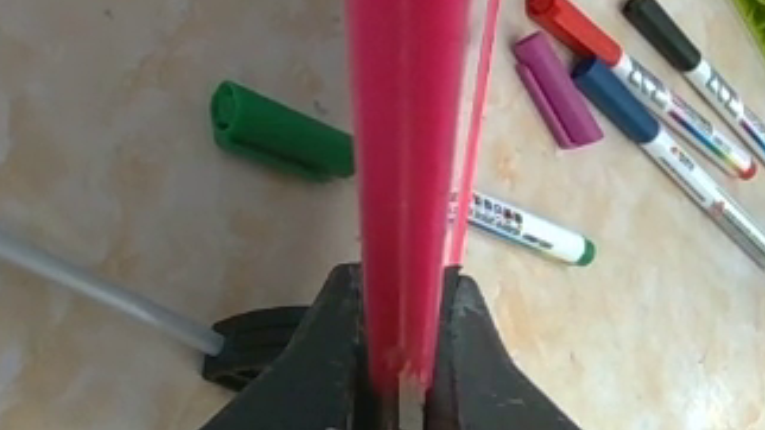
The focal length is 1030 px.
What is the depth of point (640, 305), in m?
0.353
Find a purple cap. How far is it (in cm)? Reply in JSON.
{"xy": [568, 115], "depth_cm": 34.0}
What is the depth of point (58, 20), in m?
0.217
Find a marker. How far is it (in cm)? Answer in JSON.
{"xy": [561, 20], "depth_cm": 34.8}
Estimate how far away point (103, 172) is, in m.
0.215
